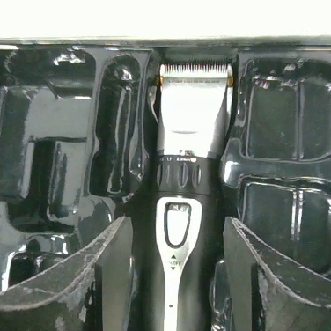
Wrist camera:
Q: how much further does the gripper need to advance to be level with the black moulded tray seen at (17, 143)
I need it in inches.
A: 4 in
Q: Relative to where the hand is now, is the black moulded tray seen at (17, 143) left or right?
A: left
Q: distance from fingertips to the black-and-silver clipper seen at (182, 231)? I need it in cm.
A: 3 cm
